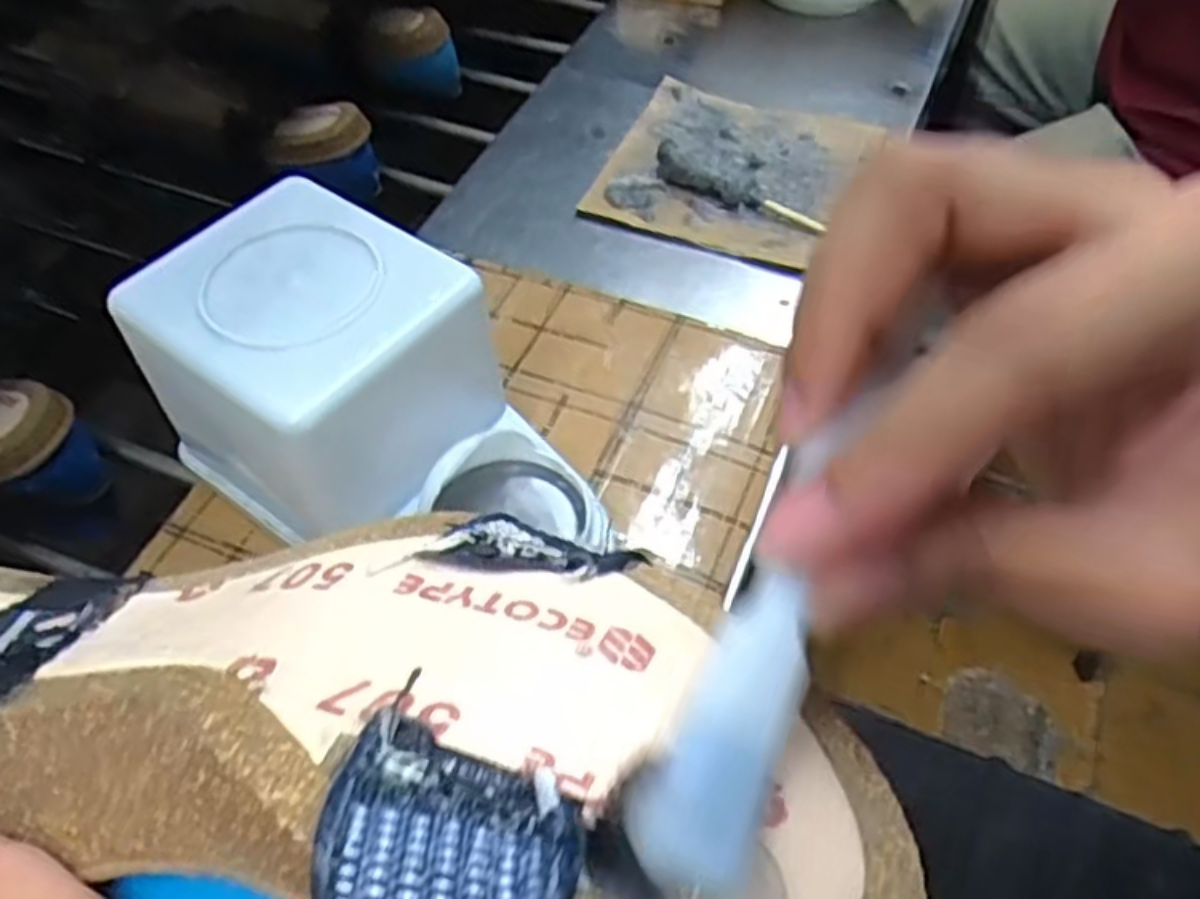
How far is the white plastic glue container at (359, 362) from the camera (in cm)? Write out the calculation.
Endpoints: (109, 292), (612, 539)
Real size ≈ 21.9 cm
Size in the image = √((612 - 109)² + (539 - 292)²) = 560 px
Focal length ≈ 950 px
Depth = focal length × real size / size in the image = 950 × 21.9 / 560 = 37.2 cm
